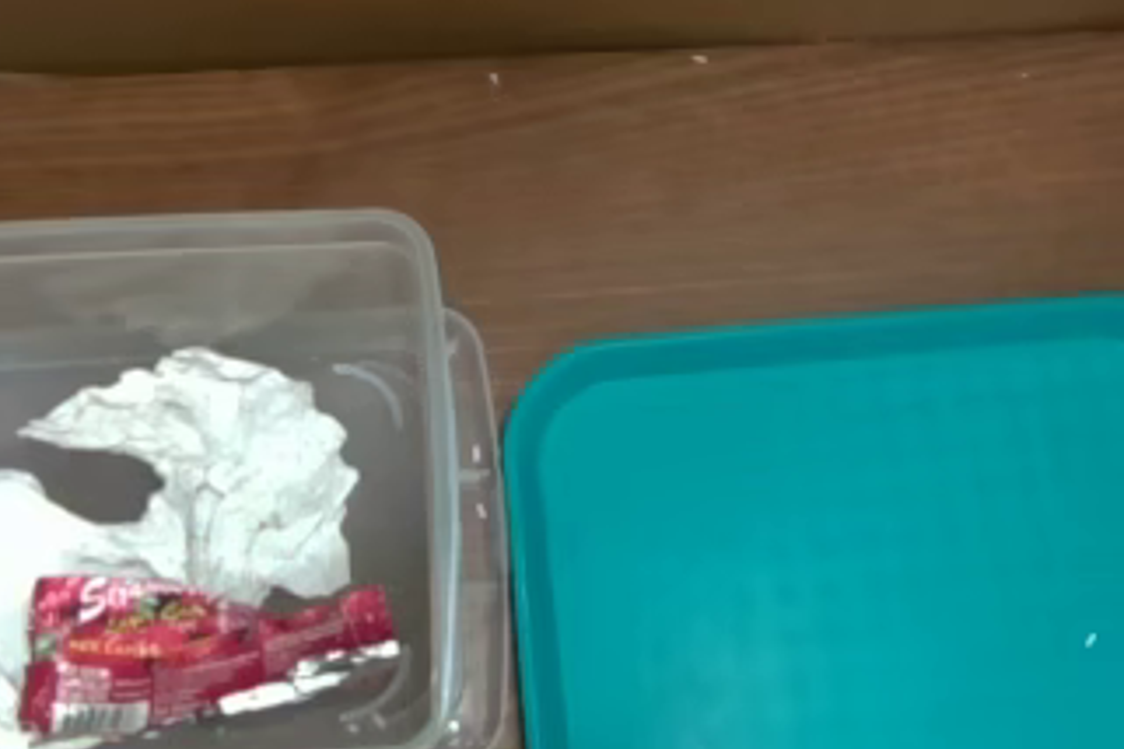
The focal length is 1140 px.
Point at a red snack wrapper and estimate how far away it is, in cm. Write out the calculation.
Pixel: (155, 656)
Opposite edges: (33, 656), (369, 656)
Size in pixels = 369 - 33 = 336 px
True size ≈ 12.3 cm
Depth = focal length × true size / size in pixels = 1140 × 12.3 / 336 = 41.7 cm
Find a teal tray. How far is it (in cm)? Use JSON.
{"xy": [919, 656], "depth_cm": 45.0}
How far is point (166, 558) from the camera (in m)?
0.43
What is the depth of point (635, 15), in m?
0.50
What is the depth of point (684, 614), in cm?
45.4
